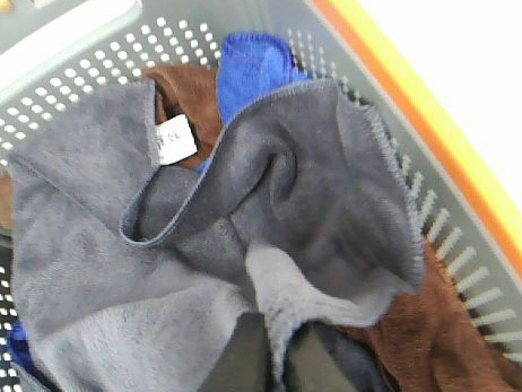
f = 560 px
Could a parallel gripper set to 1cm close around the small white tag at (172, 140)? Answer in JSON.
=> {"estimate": false}
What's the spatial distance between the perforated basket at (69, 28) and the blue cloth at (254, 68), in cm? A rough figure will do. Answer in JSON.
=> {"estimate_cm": 10}
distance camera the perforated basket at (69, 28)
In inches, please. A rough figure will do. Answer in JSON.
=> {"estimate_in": 12}
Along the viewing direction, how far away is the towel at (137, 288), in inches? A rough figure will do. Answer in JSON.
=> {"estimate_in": 14}
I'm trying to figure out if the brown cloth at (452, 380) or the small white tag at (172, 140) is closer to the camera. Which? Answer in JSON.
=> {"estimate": "brown cloth"}
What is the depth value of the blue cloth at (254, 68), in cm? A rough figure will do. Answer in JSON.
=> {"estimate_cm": 33}
